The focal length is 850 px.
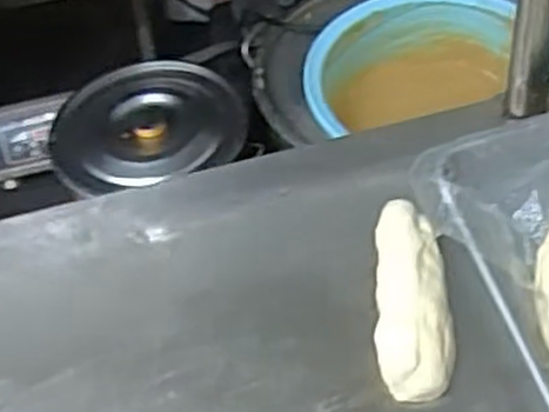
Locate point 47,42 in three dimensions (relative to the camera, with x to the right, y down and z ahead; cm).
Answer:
(-47.6, -34.6, 186.3)

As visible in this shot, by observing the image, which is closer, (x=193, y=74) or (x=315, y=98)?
(x=315, y=98)

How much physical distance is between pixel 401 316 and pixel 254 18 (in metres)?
1.03

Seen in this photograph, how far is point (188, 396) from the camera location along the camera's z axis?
1.989ft

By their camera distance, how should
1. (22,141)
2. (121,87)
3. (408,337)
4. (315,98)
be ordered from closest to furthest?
(408,337) → (315,98) → (121,87) → (22,141)

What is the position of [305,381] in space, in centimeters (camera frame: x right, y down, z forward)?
(2.2, 12.2, 60.0)

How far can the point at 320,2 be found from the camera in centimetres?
149.2

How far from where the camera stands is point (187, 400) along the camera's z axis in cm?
60.5

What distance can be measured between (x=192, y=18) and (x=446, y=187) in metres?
1.43

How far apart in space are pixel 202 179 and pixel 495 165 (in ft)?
0.83

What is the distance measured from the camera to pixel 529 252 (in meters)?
0.64

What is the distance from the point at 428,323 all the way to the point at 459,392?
52 mm

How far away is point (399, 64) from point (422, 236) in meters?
0.72

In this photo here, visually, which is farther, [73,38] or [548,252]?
[73,38]

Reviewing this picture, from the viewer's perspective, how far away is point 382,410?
580 mm

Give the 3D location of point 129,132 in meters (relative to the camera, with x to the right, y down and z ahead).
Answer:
(-0.235, -0.121, 1.433)

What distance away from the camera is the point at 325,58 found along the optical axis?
4.042ft

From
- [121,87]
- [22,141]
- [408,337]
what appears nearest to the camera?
[408,337]

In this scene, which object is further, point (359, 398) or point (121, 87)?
point (121, 87)

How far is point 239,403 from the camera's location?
1.961 feet

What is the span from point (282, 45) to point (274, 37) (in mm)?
26

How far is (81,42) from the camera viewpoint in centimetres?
186.0

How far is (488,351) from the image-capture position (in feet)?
1.97
